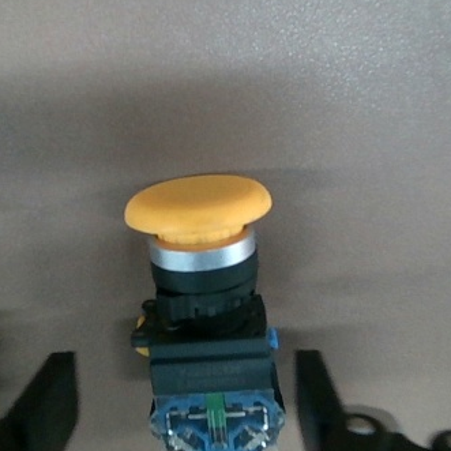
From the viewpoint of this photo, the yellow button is 5 in away.
